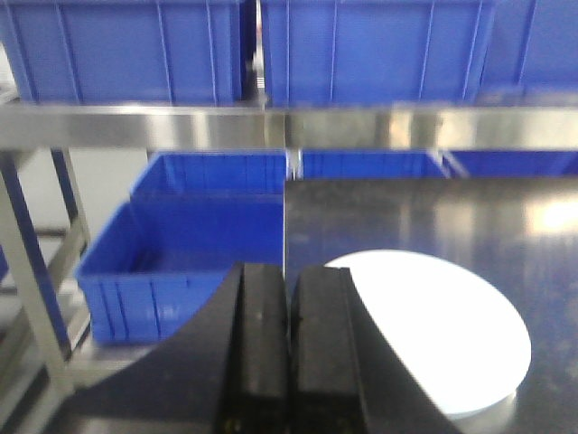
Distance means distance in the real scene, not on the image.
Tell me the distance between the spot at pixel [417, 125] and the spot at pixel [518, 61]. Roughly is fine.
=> Around 28 centimetres.
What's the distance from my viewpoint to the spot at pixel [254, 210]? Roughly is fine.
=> 121 centimetres from the camera.
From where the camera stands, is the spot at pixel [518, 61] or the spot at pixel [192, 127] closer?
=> That's the spot at pixel [192, 127].
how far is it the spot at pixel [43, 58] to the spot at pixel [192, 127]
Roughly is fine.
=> It comes to 23 centimetres.
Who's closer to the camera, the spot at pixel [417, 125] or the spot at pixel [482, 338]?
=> The spot at pixel [482, 338].
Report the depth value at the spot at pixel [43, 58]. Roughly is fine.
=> Maybe 64 centimetres.
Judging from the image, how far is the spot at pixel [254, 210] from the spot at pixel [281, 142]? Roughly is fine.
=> Estimated: 57 centimetres.
